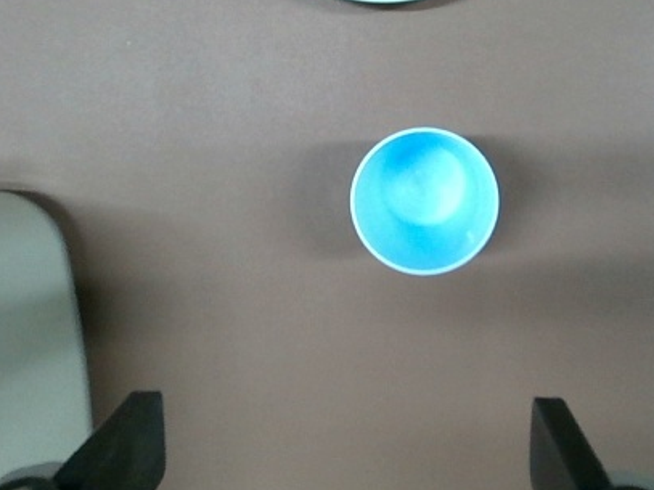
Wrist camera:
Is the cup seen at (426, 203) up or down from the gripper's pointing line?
up

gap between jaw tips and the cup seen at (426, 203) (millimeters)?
~249 millimeters

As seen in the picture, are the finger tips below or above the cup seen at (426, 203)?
below

